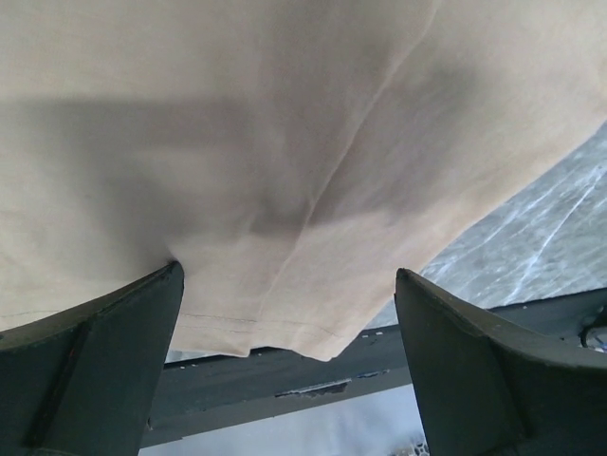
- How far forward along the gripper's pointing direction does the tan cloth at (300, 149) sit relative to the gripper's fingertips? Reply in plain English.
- To be level with the tan cloth, the gripper must still advance 0.9 inches.
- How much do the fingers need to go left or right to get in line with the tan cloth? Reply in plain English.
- To line the gripper up with the tan cloth, it needs to move 0.2 inches to the right.
